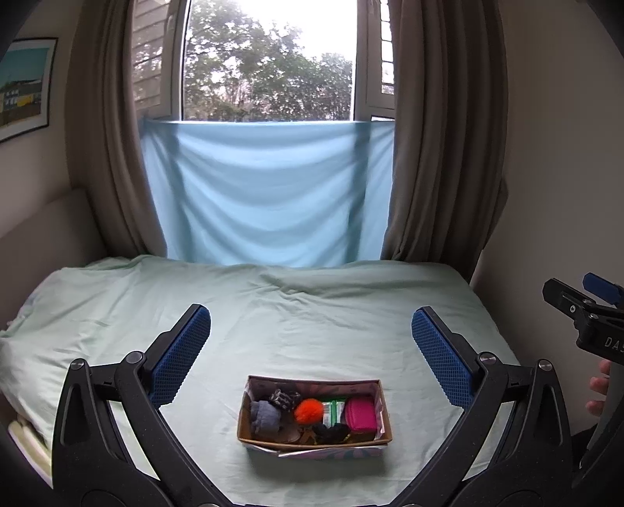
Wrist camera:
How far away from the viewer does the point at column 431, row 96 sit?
27.5 inches.
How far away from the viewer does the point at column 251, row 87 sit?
36.1 inches.
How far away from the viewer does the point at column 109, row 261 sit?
34.9 inches.
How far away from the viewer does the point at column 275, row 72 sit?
35.0 inches.
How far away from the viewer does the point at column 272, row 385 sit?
19.2 inches.
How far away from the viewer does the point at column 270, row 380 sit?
19.0 inches.
